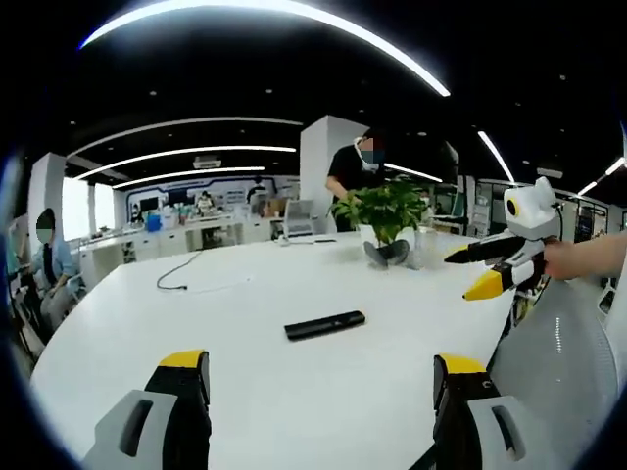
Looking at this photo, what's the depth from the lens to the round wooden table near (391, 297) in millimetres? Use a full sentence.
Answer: I can't answer that: there isn't a round wooden table in the photo.
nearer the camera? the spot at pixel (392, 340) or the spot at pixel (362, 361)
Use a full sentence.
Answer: Between the spot at pixel (392, 340) and the spot at pixel (362, 361), the lens is nearest to the spot at pixel (362, 361).
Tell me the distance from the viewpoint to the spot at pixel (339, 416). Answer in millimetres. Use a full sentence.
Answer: Measured from the camera, the spot at pixel (339, 416) is 183mm away.
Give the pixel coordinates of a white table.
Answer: (245, 392)
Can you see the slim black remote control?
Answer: Yes
